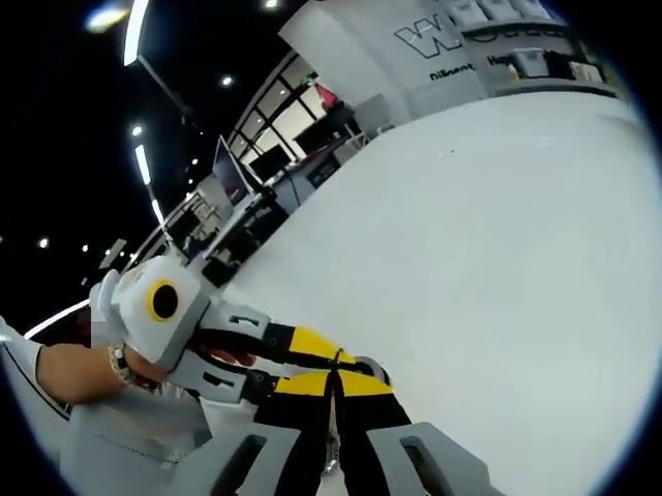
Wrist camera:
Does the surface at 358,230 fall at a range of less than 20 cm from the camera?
No.
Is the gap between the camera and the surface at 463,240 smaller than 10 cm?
No.
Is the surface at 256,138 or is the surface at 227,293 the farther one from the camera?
The surface at 256,138.
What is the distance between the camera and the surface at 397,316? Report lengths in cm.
~18.0 cm.
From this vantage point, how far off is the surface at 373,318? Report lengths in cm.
~19.4 cm.
